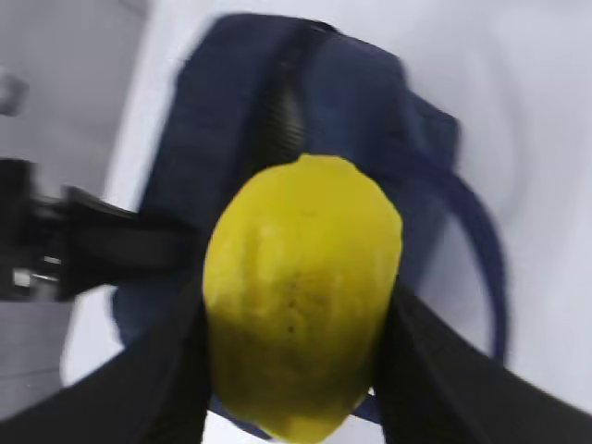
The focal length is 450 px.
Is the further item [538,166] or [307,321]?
[538,166]

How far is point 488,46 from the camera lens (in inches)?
13.60

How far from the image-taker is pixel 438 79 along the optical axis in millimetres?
362

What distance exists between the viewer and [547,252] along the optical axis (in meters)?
0.311

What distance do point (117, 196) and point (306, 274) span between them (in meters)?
0.499

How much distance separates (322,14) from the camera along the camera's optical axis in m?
0.423

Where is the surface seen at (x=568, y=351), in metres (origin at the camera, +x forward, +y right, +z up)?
(0.299, 0.177, -0.096)

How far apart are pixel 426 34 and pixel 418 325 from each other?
335mm

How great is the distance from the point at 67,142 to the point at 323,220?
87.5cm

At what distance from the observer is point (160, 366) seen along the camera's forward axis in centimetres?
7.7

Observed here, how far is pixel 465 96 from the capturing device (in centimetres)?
35.0

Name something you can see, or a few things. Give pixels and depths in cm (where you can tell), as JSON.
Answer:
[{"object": "lemon", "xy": [302, 296], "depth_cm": 8.9}, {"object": "bag", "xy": [351, 102]}]

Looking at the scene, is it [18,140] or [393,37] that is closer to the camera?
[393,37]

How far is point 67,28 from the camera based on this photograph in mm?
799

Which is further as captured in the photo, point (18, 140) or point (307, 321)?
point (18, 140)

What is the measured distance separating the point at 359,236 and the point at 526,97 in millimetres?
289

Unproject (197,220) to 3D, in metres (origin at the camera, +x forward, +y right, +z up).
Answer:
(0.248, -0.055, -0.009)

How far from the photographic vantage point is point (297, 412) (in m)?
0.098
